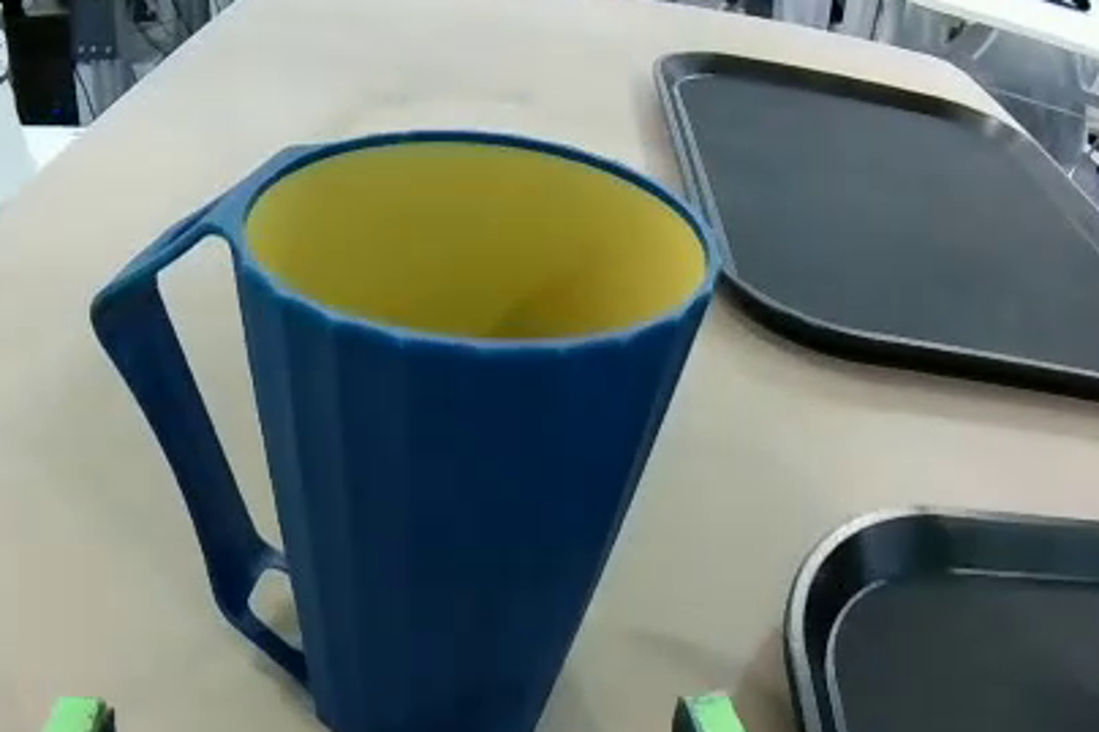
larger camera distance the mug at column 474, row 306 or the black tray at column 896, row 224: the black tray
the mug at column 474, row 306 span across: 10.1 centimeters
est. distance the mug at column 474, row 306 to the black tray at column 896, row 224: 33.3 centimeters
